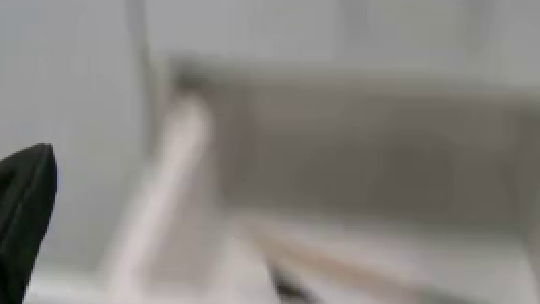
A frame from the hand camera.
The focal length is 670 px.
<question>Point (x=25, y=203) — depth?</question>
<answer>approximately 11.2 cm</answer>
<question>Find the depth of point (x=308, y=239).</question>
<answer>approximately 60.5 cm</answer>
<question>Who's closer to the camera, point (x=47, y=125) or point (x=329, y=115)?</question>
<answer>point (x=47, y=125)</answer>
<question>Distance between point (x=25, y=203) and point (x=47, y=125) please</question>
<answer>approximately 45.3 cm</answer>
<question>From the camera, how far is point (x=131, y=166)?</question>
<answer>approximately 55.2 cm</answer>
<question>Camera-to-point (x=11, y=123) range?</question>
<answer>approximately 54.5 cm</answer>
<question>distance camera point (x=318, y=231)</question>
<answer>approximately 61.6 cm</answer>
